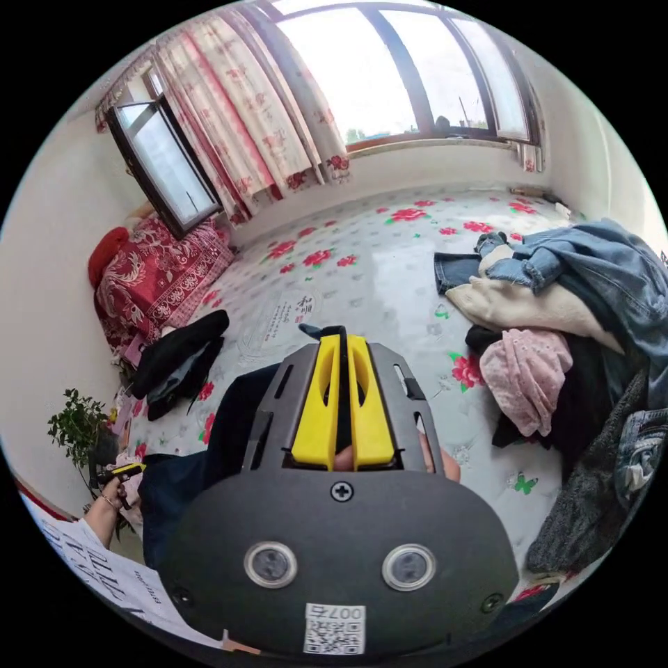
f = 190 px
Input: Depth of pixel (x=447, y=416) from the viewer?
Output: The camera is 0.322 meters from pixel (x=447, y=416).
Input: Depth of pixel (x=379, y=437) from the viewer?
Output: The camera is 0.064 meters from pixel (x=379, y=437).
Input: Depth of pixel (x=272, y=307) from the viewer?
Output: The camera is 0.738 meters from pixel (x=272, y=307).
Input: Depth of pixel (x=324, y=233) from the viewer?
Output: The camera is 1.030 meters from pixel (x=324, y=233).
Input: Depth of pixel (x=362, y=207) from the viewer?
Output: The camera is 1.116 meters from pixel (x=362, y=207).
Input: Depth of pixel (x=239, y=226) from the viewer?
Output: The camera is 1.252 meters from pixel (x=239, y=226).
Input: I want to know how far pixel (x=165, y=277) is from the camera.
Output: About 0.898 meters from the camera.
